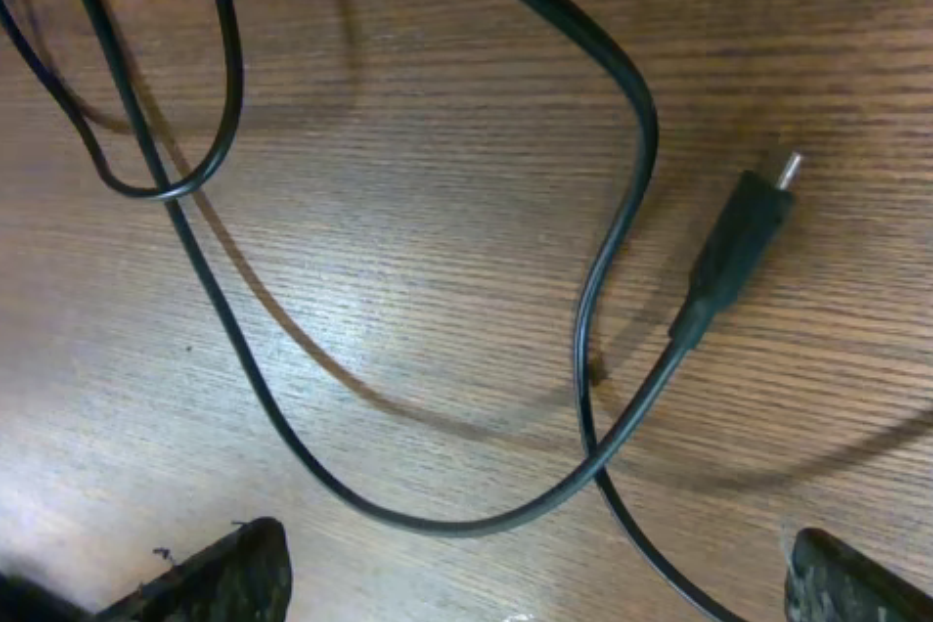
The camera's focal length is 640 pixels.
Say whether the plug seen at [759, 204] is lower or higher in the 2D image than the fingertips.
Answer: higher
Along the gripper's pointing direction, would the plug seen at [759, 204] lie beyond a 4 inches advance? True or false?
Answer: false
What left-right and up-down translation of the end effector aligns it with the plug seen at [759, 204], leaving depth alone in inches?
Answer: right by 1.5 inches, up by 1.7 inches
